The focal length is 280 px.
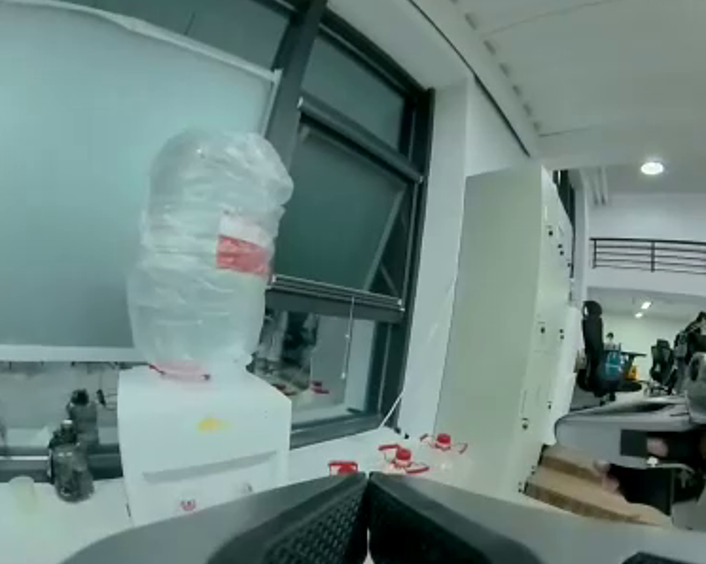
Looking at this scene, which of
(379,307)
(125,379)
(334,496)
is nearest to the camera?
(334,496)

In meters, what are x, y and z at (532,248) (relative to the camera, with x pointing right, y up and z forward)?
(0.800, 0.170, 1.167)

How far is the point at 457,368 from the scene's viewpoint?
1.320 metres

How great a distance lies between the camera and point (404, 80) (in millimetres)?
1725

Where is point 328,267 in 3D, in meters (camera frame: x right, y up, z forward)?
(-0.120, 0.071, 1.404)

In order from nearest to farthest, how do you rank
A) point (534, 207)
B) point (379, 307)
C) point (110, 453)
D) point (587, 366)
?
1. point (110, 453)
2. point (534, 207)
3. point (379, 307)
4. point (587, 366)

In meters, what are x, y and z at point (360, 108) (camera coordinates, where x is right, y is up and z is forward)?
(0.038, 1.019, 1.596)

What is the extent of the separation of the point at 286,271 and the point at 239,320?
770 mm

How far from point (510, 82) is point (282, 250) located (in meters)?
2.149

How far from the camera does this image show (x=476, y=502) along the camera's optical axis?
0.069 metres

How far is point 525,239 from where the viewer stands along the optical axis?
120.0cm

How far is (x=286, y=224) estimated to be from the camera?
1.238 metres

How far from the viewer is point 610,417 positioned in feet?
0.460

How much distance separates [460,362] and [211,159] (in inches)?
51.26

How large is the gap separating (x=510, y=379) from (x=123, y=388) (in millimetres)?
1333

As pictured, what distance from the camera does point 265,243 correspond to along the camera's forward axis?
542mm

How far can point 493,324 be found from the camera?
123.6cm

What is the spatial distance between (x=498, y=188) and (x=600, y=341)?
1951 mm

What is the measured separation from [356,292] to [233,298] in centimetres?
93.3

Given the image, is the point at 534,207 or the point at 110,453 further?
the point at 534,207

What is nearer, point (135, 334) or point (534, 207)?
point (135, 334)

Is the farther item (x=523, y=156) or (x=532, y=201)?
(x=523, y=156)

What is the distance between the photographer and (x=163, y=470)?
340 mm
